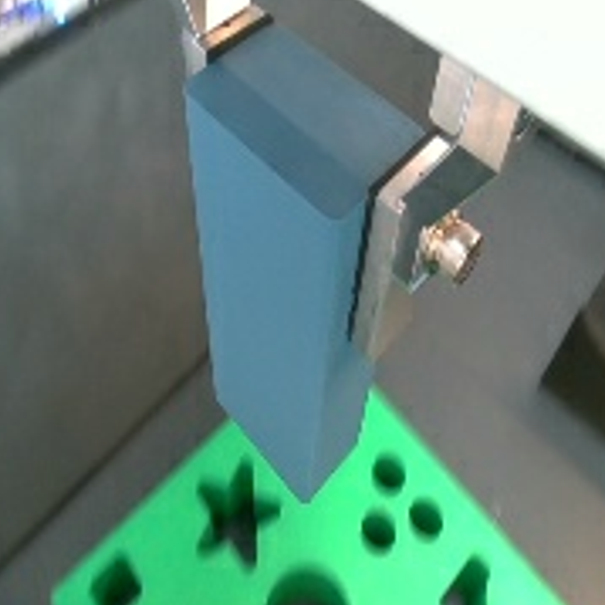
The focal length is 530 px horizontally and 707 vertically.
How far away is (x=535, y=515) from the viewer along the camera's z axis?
1.292ft

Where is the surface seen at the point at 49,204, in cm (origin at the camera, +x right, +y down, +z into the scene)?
(-18.2, -5.3, 37.2)

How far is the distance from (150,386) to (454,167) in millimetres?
349

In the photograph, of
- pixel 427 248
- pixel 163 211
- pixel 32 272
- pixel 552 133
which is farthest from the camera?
pixel 552 133

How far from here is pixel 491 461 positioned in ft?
1.358

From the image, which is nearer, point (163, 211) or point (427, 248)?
point (427, 248)

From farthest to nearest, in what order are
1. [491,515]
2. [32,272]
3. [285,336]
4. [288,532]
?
[491,515] > [32,272] > [288,532] > [285,336]

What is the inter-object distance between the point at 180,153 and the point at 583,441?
0.364m

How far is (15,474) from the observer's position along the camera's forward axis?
1.171ft

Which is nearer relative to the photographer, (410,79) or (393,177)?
(393,177)

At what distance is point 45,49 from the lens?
373 mm

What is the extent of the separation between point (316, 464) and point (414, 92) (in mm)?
468

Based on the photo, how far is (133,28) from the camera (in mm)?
408

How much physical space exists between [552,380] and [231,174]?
1.264ft

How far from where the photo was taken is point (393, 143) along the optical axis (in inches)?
4.99

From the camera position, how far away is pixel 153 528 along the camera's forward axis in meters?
0.324

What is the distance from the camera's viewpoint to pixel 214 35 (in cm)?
14.0

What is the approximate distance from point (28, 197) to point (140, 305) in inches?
3.88

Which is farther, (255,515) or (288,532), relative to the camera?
(255,515)

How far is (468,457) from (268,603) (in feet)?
0.607

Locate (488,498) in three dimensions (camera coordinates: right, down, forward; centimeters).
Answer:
(13.9, 11.1, 39.9)

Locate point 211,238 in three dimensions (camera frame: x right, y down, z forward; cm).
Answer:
(-2.7, -1.4, 15.4)

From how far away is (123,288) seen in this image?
1.322 ft
